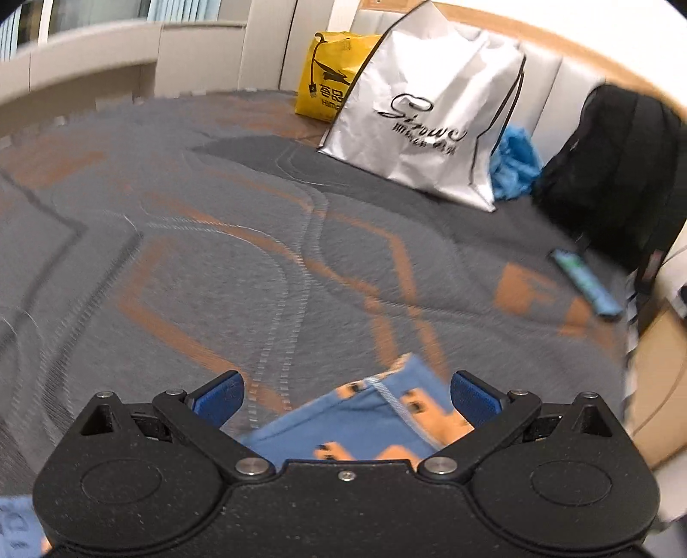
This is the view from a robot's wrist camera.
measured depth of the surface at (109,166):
38.0 centimeters
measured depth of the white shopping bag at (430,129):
43.5 centimeters
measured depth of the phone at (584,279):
41.7 centimeters
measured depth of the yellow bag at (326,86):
60.4 centimeters
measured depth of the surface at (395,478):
5.6 centimeters
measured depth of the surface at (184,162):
42.4 centimeters
